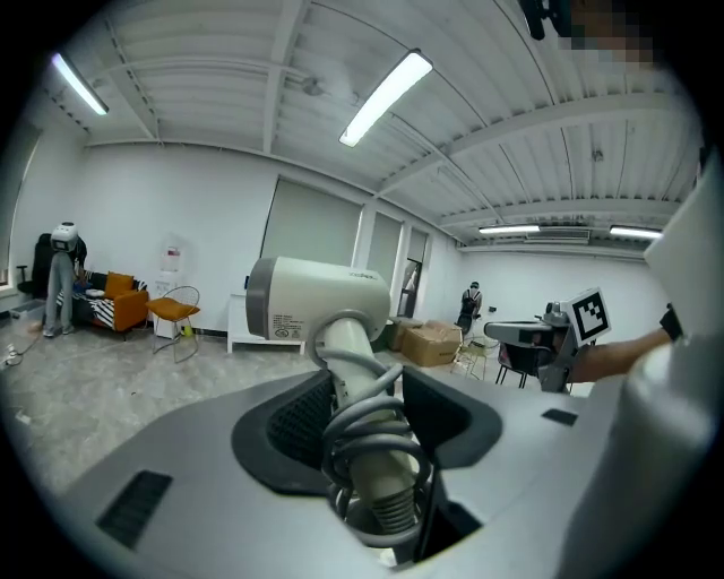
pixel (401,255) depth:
11.3 feet.
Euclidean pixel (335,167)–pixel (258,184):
3.9 feet.
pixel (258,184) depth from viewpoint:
6.7 feet.
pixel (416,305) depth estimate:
12.9 feet.
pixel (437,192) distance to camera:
8.5 feet.
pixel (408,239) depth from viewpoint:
11.4 feet.
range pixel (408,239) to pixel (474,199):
4.9 feet.
